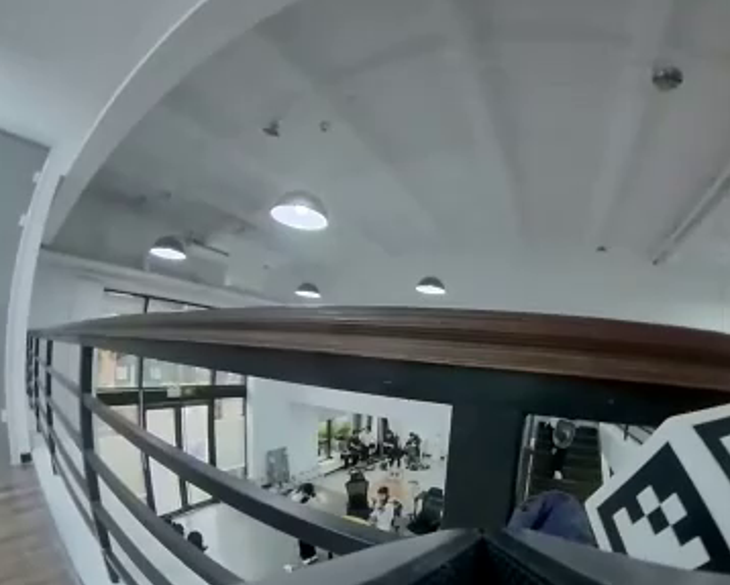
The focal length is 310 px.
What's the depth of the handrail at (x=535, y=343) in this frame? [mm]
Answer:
212 mm
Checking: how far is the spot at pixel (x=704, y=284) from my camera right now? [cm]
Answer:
378.8 cm
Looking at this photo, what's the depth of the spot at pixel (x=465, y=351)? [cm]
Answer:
24.2 cm
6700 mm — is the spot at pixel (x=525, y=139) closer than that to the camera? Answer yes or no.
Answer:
Yes
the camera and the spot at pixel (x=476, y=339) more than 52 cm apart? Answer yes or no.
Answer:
No
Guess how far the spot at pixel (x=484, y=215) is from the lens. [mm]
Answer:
5362 mm
